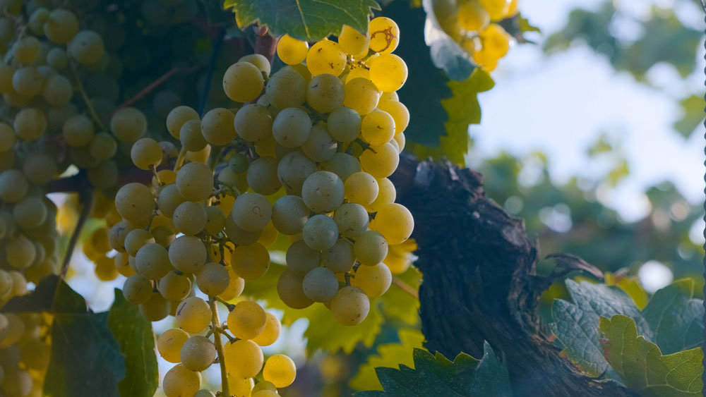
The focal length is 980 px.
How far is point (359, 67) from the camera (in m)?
0.375
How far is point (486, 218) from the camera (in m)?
0.440
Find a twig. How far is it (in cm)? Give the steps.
Pixel: (80, 223)
Edges: (61, 278), (90, 186)
Span in the image = √((90 − 61)² + (278 − 186)²) = 96 px
True span ≈ 4.6 cm
Distance from the camera = focal length × true span / span in the image = 980 × 4.6 / 96 = 47.0 cm
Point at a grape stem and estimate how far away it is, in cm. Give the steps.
Pixel: (85, 96)
Edges: (69, 60), (101, 129)
Span in the image = √((101 − 69)² + (129 − 60)²) = 76 px
True span ≈ 3.4 cm
Distance from the camera = focal length × true span / span in the image = 980 × 3.4 / 76 = 43.8 cm
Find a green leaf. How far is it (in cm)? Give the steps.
Pixel: (459, 117)
Edges: (440, 157), (481, 69)
Span in the image = √((481 − 440)² + (157 − 69)²) = 97 px
True span ≈ 4.8 cm
Distance from the camera = focal length × true span / span in the image = 980 × 4.8 / 97 = 48.5 cm
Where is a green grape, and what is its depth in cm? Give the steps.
Pixel: (294, 171)
Edges: (287, 193), (300, 151)
Span in the image = √((300 − 287)² + (193 − 151)²) = 44 px
True span ≈ 1.6 cm
Distance from the camera = focal length × true span / span in the image = 980 × 1.6 / 44 = 35.6 cm
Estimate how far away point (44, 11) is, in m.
0.445
